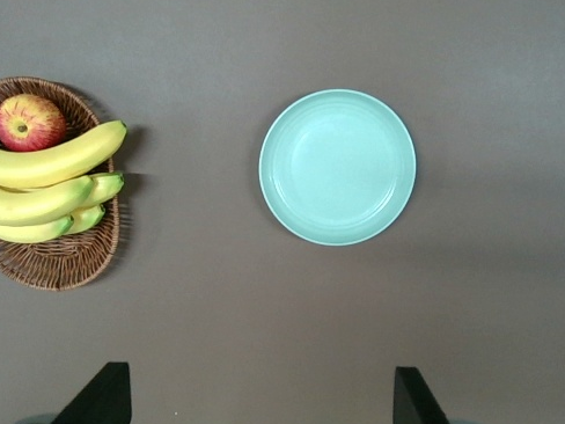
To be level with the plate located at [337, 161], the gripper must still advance 43 cm.
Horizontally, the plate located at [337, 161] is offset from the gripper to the right.
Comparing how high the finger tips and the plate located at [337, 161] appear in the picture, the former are lower.
